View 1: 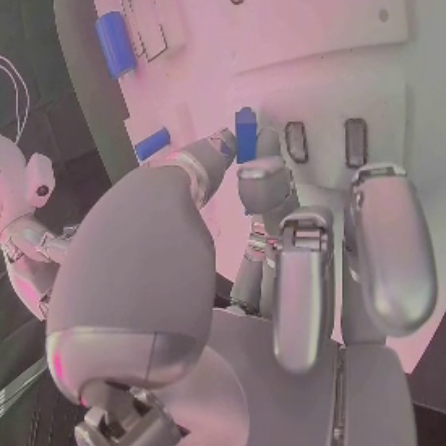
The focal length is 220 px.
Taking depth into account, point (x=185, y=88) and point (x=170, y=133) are 2 inches apart.
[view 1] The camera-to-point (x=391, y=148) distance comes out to 4 inches.
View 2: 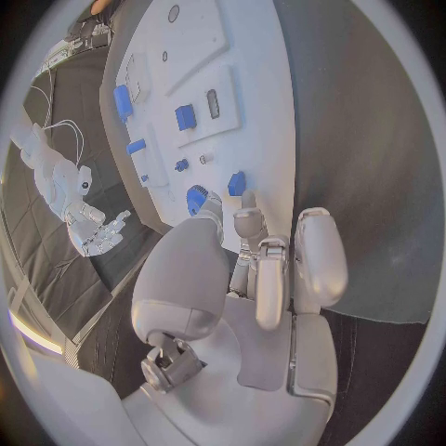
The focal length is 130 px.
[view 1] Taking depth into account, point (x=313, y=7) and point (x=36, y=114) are 47 inches apart.
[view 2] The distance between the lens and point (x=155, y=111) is 7 inches.
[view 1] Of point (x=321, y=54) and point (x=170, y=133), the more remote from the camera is point (x=170, y=133).
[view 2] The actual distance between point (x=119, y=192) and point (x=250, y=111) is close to 49 inches.
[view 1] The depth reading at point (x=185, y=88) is 7 inches.
